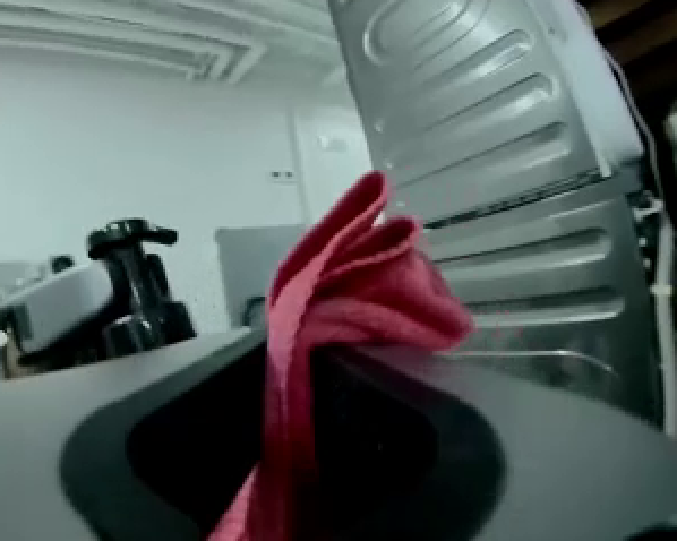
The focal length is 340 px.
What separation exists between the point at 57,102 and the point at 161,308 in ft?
7.089

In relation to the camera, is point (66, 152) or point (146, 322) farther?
point (66, 152)

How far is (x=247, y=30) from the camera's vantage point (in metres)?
1.705

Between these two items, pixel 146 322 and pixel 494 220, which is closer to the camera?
pixel 146 322

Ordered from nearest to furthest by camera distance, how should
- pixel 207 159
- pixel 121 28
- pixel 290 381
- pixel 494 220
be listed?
1. pixel 290 381
2. pixel 494 220
3. pixel 121 28
4. pixel 207 159

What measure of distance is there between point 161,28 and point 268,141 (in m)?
1.055

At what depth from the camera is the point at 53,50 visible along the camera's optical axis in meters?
1.341

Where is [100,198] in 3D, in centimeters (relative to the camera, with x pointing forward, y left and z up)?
(158.3, 129.2, 33.2)

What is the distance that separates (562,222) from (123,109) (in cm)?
218.1

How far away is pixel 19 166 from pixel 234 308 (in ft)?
4.618

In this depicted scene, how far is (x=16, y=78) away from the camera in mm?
1231

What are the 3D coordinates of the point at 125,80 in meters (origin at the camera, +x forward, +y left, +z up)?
(1.648, 1.331, 1.122)

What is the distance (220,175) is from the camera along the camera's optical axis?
6.656 feet

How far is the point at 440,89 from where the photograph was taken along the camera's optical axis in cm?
61.6

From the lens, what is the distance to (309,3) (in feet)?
5.299

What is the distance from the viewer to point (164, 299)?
6.13 inches

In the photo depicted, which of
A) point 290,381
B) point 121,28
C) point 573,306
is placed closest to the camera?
point 290,381

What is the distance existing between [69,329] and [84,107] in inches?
83.52

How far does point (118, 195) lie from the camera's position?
164.7 cm

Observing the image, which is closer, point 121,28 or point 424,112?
point 424,112

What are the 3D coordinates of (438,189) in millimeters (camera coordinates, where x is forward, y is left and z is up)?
(677, -205, 158)

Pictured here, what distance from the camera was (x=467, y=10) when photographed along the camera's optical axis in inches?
20.60

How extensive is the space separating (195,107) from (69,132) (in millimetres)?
823
